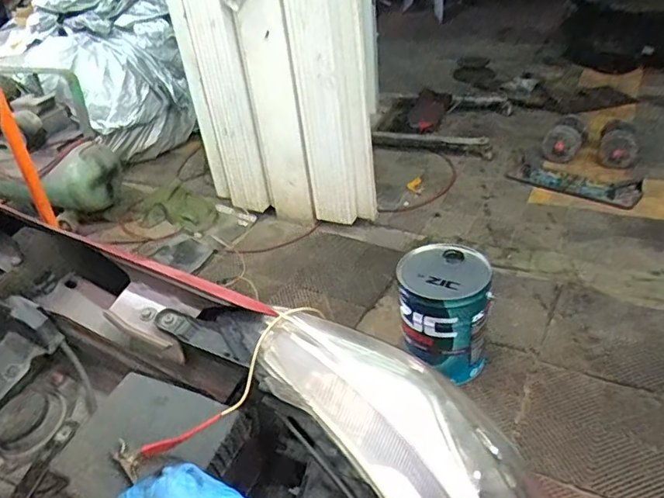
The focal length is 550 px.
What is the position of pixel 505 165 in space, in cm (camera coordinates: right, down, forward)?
(83.9, -40.4, 265.5)

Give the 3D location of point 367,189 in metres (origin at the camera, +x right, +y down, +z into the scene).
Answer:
(0.164, -0.276, 2.555)

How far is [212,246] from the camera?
8.437 feet

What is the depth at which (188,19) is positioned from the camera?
7.531ft

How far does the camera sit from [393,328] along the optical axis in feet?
7.028

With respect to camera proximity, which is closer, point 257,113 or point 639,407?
point 639,407

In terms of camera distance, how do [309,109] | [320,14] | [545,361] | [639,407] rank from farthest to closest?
1. [309,109]
2. [320,14]
3. [545,361]
4. [639,407]

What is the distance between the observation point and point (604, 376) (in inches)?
66.34

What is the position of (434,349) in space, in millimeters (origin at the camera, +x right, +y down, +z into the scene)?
(315, 308, 1680)

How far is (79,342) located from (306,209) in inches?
79.22

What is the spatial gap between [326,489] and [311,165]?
2.108 metres

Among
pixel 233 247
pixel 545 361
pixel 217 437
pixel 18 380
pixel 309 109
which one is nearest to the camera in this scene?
pixel 217 437

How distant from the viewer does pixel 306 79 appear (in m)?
2.196

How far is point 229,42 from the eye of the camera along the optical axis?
89.70 inches

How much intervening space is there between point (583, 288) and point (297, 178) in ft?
4.292

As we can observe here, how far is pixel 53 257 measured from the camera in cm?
70.4

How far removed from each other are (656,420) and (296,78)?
5.650 ft

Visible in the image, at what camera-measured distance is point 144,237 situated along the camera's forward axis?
111.69 inches

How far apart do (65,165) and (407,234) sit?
1.638 meters

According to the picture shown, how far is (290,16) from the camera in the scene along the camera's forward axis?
2125 mm

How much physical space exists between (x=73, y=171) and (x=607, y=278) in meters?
2.373

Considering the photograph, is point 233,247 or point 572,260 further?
point 233,247

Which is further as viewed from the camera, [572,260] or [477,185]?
[477,185]
